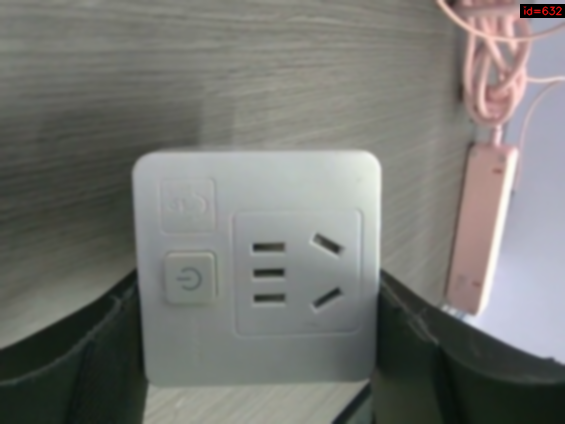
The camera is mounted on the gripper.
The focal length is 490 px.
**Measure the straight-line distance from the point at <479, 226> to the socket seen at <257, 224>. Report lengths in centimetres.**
47 centimeters

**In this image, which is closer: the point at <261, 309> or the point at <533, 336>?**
the point at <261, 309>

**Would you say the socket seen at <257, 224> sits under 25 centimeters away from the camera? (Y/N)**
Y

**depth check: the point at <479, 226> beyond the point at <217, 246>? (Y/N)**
Y

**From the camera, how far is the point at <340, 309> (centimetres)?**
12 centimeters

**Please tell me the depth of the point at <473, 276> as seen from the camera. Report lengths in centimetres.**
55 centimeters

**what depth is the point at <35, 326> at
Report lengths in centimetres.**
14 centimeters

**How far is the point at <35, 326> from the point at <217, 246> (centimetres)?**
7 centimeters

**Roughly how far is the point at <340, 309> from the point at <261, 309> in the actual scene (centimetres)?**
2 centimeters

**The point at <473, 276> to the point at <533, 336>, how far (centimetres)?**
29 centimeters

